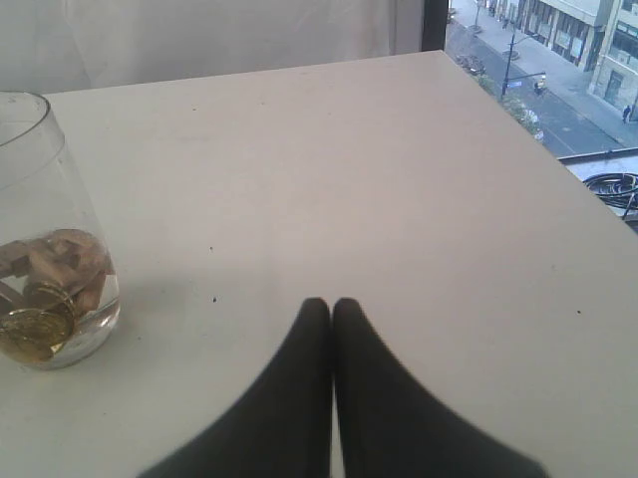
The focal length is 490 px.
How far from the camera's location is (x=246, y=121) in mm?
602

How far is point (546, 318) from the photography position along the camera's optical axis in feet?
1.070

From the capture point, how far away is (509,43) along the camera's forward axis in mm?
2421

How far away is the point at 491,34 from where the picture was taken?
98.60 inches

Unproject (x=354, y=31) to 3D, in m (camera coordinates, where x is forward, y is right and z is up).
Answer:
(0.847, 0.063, 0.323)

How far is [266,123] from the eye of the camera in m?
0.593

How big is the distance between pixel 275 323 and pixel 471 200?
0.212 metres

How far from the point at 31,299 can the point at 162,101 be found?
44.1 cm

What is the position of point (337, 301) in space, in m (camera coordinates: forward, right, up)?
(0.350, 0.014, -0.059)

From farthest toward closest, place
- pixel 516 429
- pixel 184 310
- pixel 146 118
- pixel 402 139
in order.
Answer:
pixel 146 118 → pixel 402 139 → pixel 184 310 → pixel 516 429

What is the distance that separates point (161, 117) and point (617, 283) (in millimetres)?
527

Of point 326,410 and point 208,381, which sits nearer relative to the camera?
point 326,410

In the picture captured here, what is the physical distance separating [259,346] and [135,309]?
102 millimetres

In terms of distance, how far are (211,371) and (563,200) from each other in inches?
12.74

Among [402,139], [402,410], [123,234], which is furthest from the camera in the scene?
[402,139]

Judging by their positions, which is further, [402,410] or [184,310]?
[184,310]

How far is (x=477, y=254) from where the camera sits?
37.9cm

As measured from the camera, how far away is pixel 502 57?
2331mm

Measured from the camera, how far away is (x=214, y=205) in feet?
1.501

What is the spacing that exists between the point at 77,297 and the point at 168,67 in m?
0.604

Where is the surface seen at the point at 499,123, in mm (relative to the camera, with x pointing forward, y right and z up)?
(551, 203, 106)

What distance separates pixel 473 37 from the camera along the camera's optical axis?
2516mm

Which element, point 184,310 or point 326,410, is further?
point 184,310
